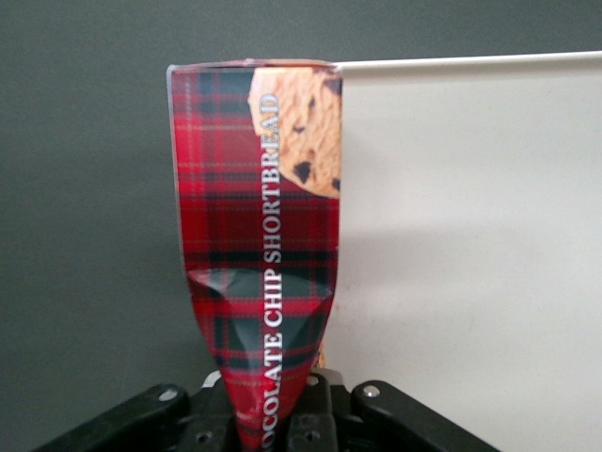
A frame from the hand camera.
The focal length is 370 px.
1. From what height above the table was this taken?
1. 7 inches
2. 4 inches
1.
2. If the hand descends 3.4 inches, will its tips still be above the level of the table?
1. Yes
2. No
2.
